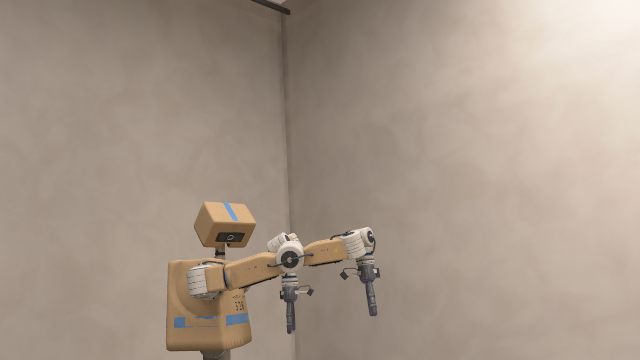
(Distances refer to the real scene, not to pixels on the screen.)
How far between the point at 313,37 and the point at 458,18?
162.8 centimetres

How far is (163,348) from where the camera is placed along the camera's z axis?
4.00m

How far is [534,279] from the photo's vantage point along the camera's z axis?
10.695ft

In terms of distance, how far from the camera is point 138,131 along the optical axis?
164.84 inches

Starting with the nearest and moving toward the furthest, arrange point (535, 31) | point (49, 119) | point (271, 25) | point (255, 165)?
1. point (535, 31)
2. point (49, 119)
3. point (255, 165)
4. point (271, 25)

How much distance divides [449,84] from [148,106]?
2.38 metres

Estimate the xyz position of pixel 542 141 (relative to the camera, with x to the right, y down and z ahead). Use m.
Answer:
(1.392, -0.241, 3.307)

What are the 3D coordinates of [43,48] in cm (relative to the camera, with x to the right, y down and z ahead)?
(-199.2, -94.7, 381.0)

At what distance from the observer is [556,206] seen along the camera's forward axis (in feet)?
10.51

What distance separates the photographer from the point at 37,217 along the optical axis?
11.732ft

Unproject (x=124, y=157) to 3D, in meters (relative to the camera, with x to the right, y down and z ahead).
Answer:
(-1.504, -0.173, 4.069)

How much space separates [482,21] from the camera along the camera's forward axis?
12.172ft

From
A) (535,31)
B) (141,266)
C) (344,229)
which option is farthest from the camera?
(344,229)

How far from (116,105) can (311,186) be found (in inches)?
71.15

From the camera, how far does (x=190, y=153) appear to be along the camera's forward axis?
14.660 ft

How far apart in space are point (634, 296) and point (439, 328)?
1293 millimetres

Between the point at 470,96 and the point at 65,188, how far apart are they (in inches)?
115.31

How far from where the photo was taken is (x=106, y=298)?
3783mm

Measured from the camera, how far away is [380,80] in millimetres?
4373

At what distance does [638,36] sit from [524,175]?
3.279 ft

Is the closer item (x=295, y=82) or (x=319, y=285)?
(x=319, y=285)

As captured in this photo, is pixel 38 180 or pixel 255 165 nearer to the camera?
pixel 38 180

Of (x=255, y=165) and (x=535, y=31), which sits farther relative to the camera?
(x=255, y=165)
